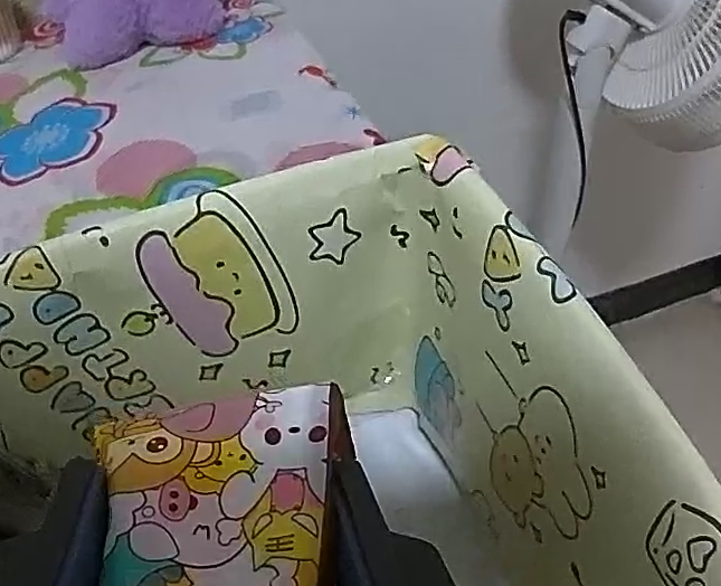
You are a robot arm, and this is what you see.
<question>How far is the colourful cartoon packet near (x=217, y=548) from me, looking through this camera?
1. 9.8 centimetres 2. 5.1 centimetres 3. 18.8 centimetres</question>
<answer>1</answer>
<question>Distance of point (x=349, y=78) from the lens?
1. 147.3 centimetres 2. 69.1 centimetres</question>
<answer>2</answer>
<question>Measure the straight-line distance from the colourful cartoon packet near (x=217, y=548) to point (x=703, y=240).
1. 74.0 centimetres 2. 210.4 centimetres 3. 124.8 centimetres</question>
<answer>3</answer>
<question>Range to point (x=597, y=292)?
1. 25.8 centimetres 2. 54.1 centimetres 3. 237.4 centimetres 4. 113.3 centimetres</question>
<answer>4</answer>
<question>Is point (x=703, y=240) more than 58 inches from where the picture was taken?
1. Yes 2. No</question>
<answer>2</answer>
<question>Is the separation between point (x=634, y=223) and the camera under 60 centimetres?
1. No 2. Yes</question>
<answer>1</answer>
